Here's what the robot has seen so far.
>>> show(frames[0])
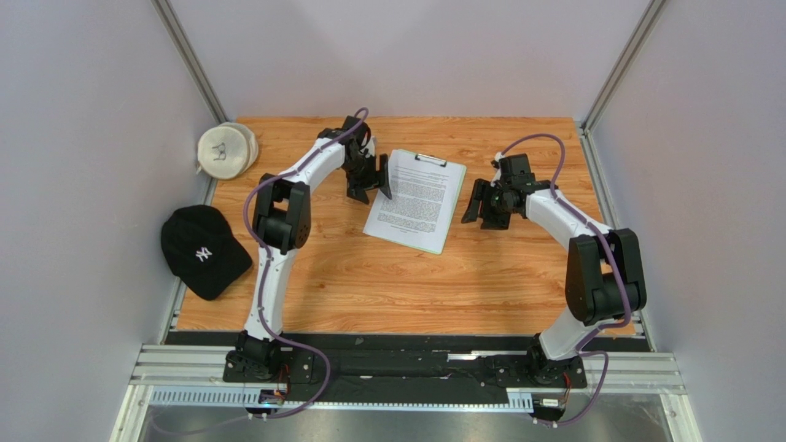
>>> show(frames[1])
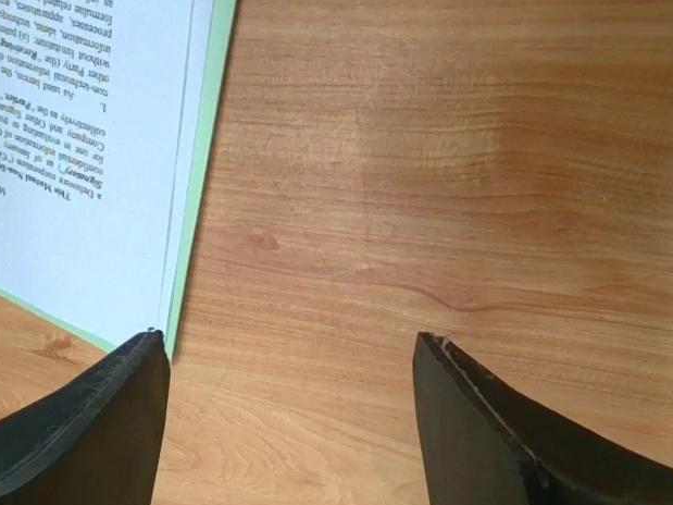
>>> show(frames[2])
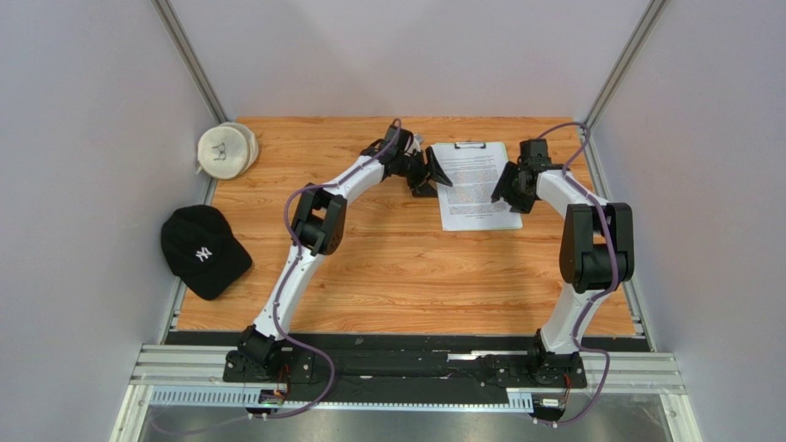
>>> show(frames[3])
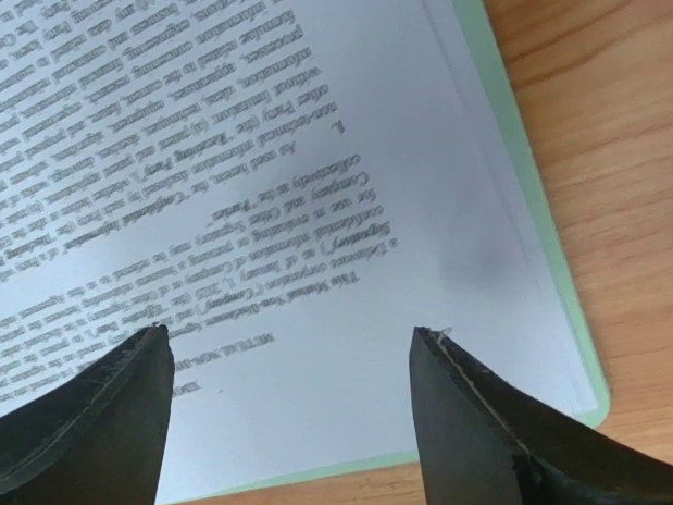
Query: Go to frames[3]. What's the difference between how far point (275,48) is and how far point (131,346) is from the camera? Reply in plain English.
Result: With point (131,346) set to zero depth, point (275,48) sits at 2.6 centimetres.
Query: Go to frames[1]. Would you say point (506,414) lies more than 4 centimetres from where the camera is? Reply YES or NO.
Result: YES
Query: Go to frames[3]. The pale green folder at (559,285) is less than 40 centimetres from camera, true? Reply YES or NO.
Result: YES
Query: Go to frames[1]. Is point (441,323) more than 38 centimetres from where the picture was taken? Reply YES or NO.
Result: NO
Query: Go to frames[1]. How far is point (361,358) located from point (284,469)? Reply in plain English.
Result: From point (361,358) to point (284,469) it is 6.1 centimetres.
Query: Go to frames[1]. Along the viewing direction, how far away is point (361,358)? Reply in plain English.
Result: Point (361,358) is at a depth of 21.4 centimetres.
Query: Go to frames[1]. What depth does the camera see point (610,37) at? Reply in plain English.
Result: The depth of point (610,37) is 15.6 centimetres.
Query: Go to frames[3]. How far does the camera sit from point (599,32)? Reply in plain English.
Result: In camera coordinates, point (599,32) has a depth of 14.3 centimetres.
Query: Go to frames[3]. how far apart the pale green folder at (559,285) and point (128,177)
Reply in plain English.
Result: The pale green folder at (559,285) and point (128,177) are 10.8 centimetres apart.
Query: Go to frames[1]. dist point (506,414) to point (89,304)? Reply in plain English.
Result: Measured point to point, point (506,414) and point (89,304) are 18.8 centimetres apart.
